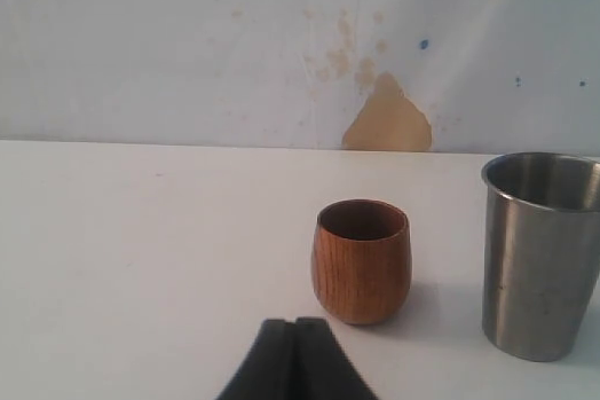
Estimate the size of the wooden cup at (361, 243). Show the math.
Actual size ~ 9.3 cm
Edges: (361, 200), (361, 323)
Apparent size = 323 - 200 = 123 px
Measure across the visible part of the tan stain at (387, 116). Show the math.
Actual size ~ 10.0 cm
Edges: (387, 72), (387, 150)
Apparent size = 150 - 72 = 78 px
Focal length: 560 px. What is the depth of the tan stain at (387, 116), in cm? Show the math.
Depth = focal length * actual size / apparent size = 560 * 10.0 / 78 = 71.8 cm
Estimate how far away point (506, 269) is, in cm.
36.0
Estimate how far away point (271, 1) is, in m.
0.663
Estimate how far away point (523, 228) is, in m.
0.338
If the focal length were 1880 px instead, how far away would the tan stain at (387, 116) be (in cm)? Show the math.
Depth = focal length * actual size / apparent size = 1880 * 10.0 / 78 = 241.0 cm
